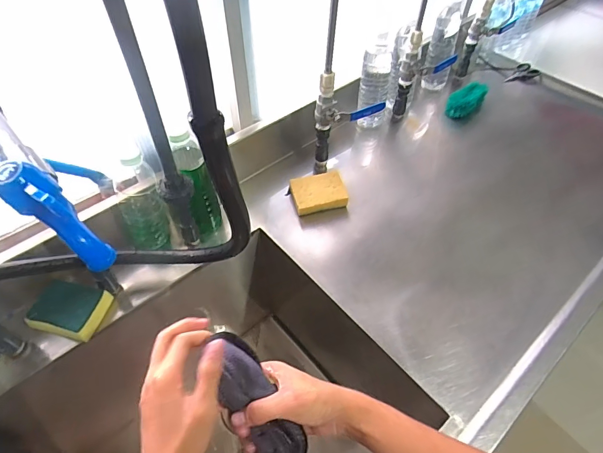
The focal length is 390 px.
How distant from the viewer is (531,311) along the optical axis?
23.81 inches

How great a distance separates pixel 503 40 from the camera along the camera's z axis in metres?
1.251

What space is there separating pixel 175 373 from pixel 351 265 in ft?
1.209

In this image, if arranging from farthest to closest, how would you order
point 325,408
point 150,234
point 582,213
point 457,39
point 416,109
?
point 416,109, point 457,39, point 582,213, point 150,234, point 325,408

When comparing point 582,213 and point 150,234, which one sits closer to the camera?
point 150,234

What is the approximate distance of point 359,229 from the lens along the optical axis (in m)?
0.716

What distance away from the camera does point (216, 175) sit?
1.118 feet

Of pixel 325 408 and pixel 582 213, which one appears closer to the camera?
pixel 325 408

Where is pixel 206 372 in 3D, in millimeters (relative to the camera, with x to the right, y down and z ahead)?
(-85, 130, 349)

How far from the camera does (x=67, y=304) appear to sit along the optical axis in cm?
56.8

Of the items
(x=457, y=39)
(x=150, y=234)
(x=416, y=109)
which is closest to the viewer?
(x=150, y=234)

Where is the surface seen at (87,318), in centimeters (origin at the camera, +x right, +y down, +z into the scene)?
(-30.6, 13.2, 55.8)

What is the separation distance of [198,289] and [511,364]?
0.695 m

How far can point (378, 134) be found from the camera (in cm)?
94.7

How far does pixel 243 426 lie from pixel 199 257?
27.1 centimetres

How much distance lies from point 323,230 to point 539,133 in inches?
25.61

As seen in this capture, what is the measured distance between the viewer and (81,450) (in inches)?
30.12

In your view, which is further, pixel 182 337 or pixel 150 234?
pixel 150 234

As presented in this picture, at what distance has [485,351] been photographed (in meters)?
0.575

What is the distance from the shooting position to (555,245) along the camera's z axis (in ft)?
2.317

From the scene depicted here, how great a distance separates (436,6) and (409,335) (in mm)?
970

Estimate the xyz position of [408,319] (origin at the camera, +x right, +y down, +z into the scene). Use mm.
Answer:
(165, 143, 603)

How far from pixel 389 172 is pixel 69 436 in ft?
2.855
